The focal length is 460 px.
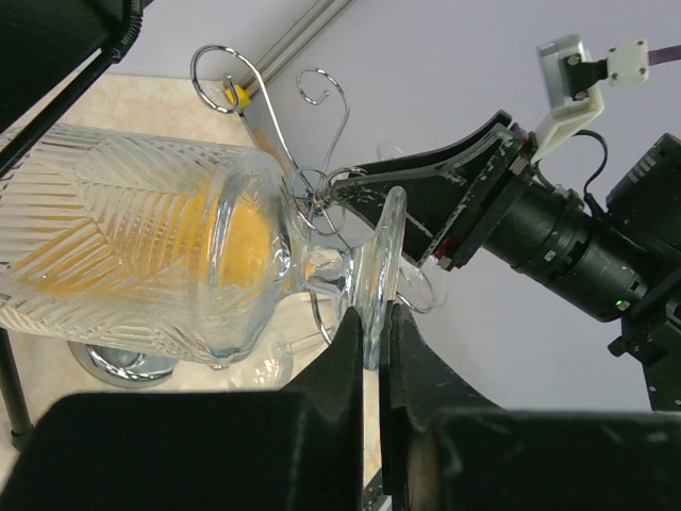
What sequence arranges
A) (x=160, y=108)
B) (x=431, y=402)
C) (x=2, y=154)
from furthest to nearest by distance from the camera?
(x=160, y=108) → (x=2, y=154) → (x=431, y=402)

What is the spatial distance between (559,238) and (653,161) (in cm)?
7.0

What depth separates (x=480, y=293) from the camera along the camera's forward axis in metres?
0.741

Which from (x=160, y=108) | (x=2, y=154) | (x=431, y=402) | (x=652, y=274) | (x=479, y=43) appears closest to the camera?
(x=431, y=402)

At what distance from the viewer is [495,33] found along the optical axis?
0.632 metres

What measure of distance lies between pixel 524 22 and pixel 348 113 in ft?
1.007

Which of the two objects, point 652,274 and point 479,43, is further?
point 479,43

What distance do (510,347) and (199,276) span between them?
2.309ft

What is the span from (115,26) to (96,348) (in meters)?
0.455

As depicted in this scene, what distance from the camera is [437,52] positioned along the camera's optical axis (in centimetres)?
68.1

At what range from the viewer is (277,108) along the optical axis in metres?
0.866

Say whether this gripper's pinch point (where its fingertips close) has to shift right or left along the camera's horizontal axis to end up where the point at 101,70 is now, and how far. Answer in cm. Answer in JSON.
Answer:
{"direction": "left", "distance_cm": 7.3}

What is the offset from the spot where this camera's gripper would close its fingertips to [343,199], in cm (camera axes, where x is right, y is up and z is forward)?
(-1.1, 5.9, 17.9)

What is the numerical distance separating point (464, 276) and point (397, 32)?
401 millimetres

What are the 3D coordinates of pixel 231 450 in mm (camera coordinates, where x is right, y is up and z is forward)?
(-8, -14, 33)

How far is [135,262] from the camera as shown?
4.88 inches

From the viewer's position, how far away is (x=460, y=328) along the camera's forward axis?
2.543 ft

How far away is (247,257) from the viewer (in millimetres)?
129

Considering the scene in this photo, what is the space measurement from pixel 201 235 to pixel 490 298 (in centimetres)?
67.7

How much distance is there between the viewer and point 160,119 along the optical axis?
0.700 metres

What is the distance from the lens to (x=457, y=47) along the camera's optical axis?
66.4 cm

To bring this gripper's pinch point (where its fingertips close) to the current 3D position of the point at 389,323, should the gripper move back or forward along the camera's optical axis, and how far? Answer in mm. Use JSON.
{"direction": "back", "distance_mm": 23}

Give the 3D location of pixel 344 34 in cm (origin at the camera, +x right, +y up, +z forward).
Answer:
(0.7, 36.3, 75.6)

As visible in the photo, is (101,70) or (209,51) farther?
(209,51)

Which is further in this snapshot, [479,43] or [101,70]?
[479,43]

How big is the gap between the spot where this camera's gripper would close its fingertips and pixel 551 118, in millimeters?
186

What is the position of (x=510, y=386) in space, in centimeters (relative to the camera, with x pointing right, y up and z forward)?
(28.7, -22.2, 75.1)
